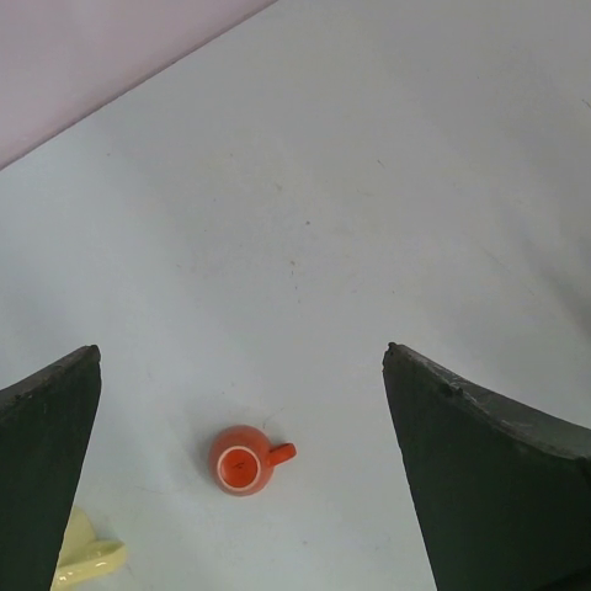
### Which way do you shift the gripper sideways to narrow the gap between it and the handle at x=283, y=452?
right

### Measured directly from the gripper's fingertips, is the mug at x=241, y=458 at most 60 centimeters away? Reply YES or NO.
YES

